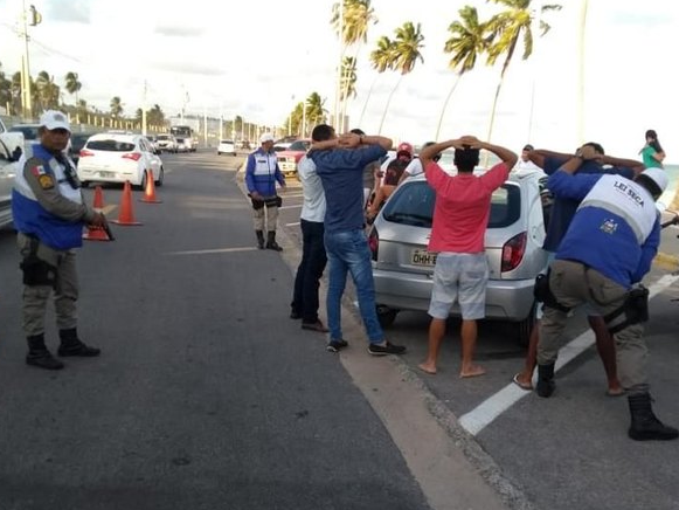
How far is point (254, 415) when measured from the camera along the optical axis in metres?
4.58

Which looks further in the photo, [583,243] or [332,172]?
[332,172]

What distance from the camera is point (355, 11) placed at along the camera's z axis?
53688 millimetres

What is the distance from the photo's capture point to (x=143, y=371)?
209 inches

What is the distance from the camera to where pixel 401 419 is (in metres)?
4.72

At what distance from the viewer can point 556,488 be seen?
150 inches

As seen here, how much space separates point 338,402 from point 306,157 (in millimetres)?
2669

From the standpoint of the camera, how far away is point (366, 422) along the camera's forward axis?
15.1 ft

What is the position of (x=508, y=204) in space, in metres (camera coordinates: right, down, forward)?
(1.51, -0.45, 6.44)

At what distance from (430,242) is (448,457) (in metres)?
1.91

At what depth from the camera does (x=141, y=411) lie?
14.9 ft

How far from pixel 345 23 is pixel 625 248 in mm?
53191

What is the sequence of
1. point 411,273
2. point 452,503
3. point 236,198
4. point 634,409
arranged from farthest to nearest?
point 236,198, point 411,273, point 634,409, point 452,503

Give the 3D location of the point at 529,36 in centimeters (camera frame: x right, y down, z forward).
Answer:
(1116, -1278, 4213)

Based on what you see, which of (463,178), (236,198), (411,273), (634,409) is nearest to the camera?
(634,409)

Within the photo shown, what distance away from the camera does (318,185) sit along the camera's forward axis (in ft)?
23.0

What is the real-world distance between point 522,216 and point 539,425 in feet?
7.01

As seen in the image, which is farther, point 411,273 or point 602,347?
point 411,273

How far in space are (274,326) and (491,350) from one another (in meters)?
2.01

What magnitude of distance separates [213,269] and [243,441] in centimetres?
557

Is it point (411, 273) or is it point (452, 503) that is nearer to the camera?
point (452, 503)

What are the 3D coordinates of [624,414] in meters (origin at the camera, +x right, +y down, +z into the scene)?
(1.92, 1.08, 4.93)

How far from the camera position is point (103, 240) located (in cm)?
1146
